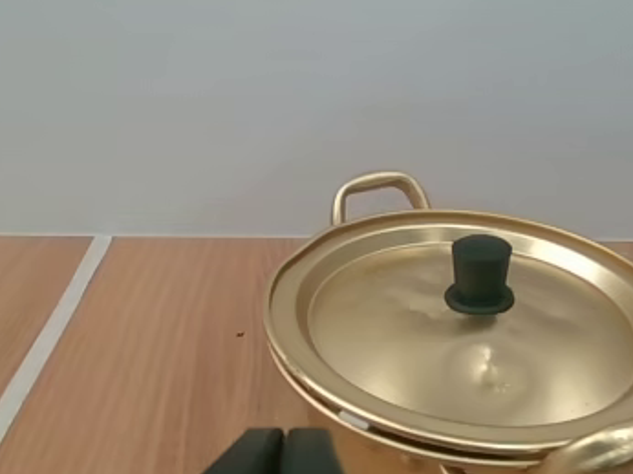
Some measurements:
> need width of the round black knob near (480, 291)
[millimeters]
20
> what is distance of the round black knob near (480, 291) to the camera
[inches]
10.9
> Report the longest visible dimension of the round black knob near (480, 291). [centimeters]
3.1
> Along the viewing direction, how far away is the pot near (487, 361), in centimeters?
25.8
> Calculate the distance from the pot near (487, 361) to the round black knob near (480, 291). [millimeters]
31
